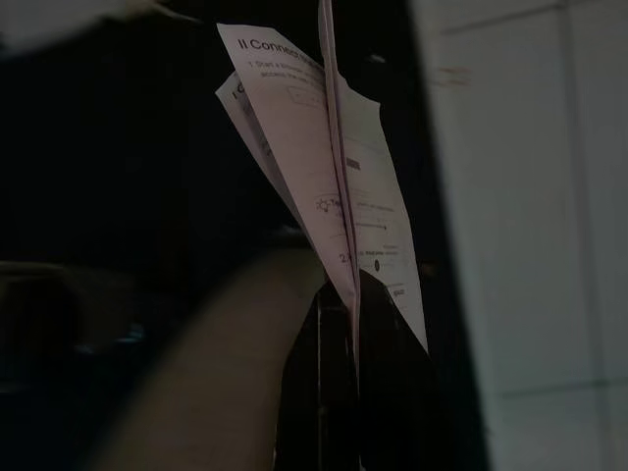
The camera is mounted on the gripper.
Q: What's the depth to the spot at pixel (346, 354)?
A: About 7.2 centimetres
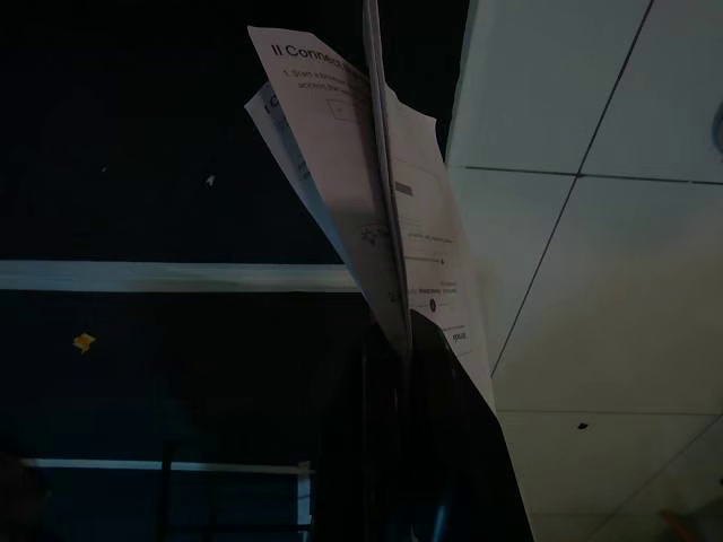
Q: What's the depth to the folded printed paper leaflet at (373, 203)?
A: About 9.4 centimetres
